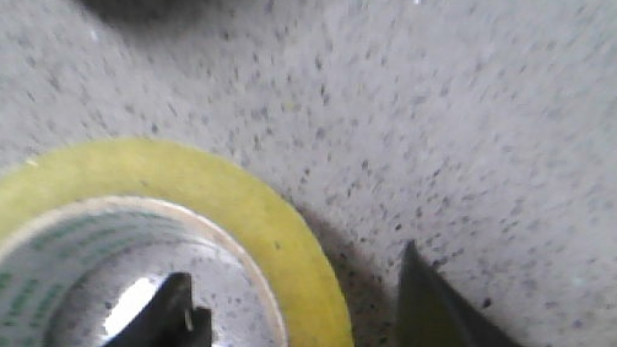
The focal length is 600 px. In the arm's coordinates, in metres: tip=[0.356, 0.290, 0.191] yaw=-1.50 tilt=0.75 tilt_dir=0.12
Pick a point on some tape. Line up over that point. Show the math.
Tape: at (135, 173)
Spot straight below the gripper: (306, 324)
Error right in the picture ≈ -0.041 m
Error up in the picture ≈ 0.036 m
Picture right, in the arm's axes = (cos(yaw), sin(yaw)) = (cos(-1.50), sin(-1.50)) = (0.071, -0.997)
Picture up, in the arm's axes = (-sin(yaw), cos(yaw)) = (0.997, 0.071)
Move = error right × picture right + error up × picture up = -0.041 × (0.071, -0.997) + 0.036 × (0.997, 0.071) = (0.033, 0.043) m
New position = tip + move = (0.356, 0.290) + (0.033, 0.043) = (0.389, 0.333) m
Distance to move = √(0.033² + 0.043²) = 0.054 m
Lined up before moving (within 0.02 m)? 0.054 ≥ 0.02, so no
